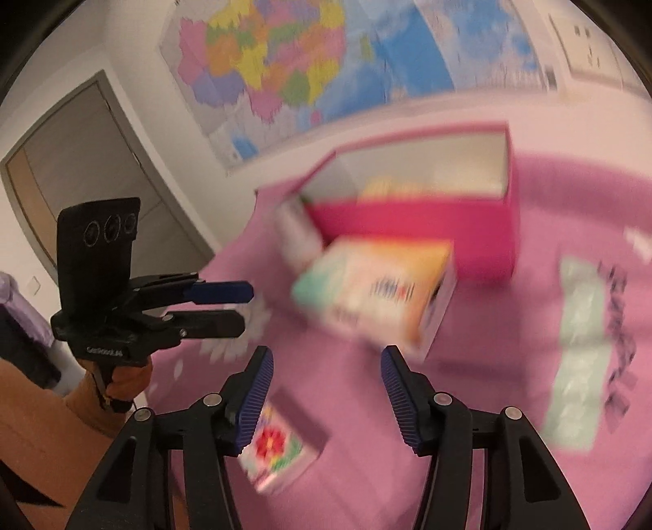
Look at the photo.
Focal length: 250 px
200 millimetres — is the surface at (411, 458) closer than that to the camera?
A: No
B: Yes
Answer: B
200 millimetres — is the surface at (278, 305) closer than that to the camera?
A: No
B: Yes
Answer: A
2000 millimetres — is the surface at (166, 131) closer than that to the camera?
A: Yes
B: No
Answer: A
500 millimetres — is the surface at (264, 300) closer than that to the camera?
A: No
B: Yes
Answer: B
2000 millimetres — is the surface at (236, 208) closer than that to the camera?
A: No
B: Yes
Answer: B
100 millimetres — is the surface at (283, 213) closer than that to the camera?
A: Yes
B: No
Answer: B
